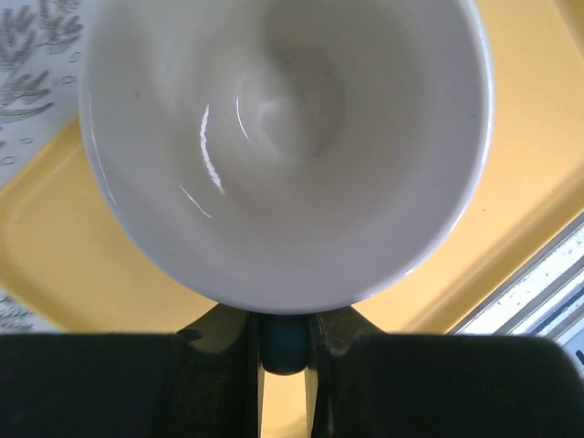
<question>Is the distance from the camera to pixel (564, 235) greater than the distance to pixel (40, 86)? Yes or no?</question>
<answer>Yes.</answer>
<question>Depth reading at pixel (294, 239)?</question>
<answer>0.095 m.</answer>
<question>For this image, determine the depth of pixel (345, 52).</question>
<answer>0.112 m.</answer>
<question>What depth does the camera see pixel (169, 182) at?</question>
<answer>0.092 m.</answer>
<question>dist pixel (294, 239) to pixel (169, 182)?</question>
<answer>0.036 m.</answer>
